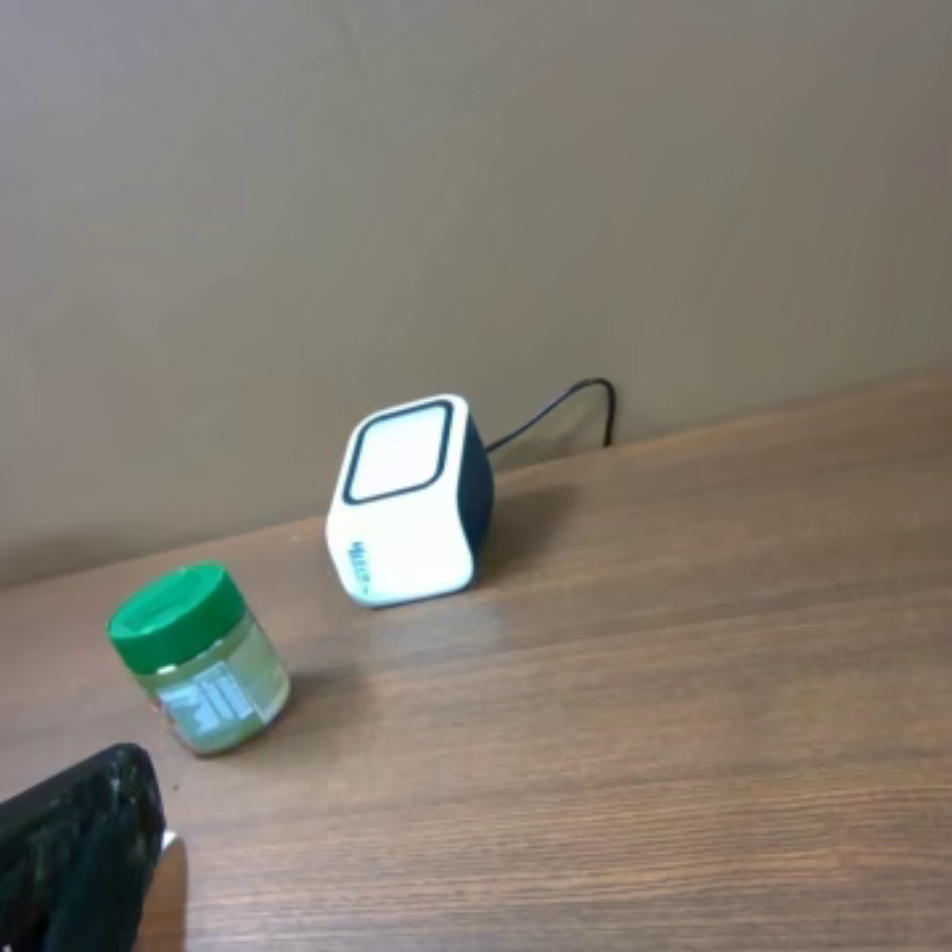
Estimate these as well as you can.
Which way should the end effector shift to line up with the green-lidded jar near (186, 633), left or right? Left.
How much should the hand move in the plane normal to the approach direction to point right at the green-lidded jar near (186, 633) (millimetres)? Left by 195 millimetres, then down by 178 millimetres.
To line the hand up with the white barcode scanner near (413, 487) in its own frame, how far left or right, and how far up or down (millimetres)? Left by 100 millimetres, then down by 154 millimetres.
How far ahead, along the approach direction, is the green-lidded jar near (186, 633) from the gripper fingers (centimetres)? 28.1 centimetres.
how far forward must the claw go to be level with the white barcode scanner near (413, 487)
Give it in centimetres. 40.0 centimetres.
